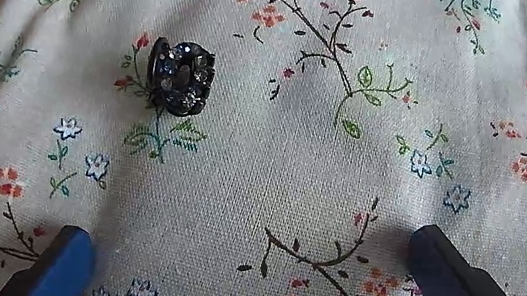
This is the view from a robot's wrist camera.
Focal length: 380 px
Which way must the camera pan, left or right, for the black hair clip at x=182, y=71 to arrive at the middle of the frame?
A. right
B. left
B.

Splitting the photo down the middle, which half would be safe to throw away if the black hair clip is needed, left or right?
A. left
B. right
B.

